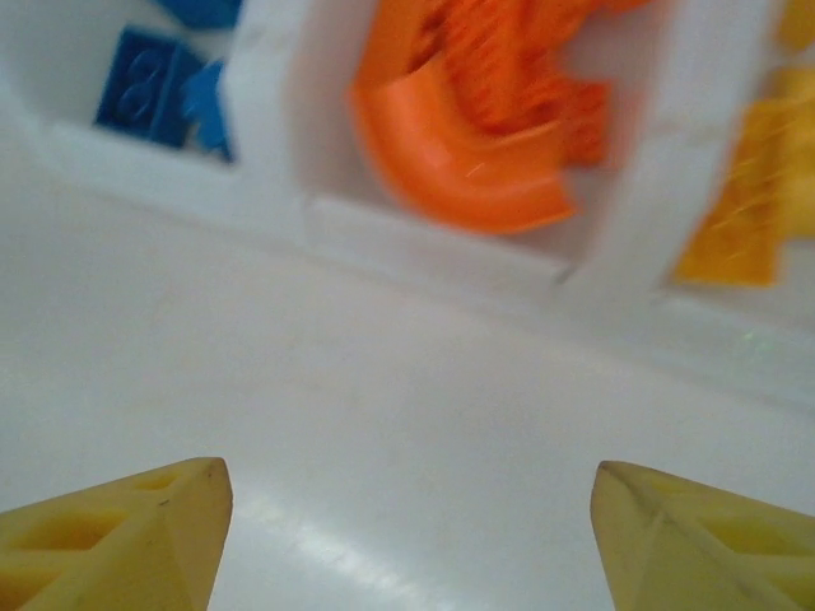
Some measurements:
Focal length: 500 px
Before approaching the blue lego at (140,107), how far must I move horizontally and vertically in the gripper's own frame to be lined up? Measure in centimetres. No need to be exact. In the end effector's frame, pointing the fingers straight at the blue lego at (140,107) calls for a shift of 12 cm to the left and 5 cm up.
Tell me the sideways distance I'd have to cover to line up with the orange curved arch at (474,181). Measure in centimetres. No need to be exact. 2 cm to the right to line up with the orange curved arch at (474,181).
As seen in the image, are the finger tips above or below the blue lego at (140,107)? In the image, the finger tips are below the blue lego at (140,107).
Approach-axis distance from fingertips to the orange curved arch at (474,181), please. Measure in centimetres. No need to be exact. About 10 cm along the axis.
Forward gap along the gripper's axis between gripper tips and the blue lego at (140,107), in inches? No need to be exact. About 7 in along the axis.
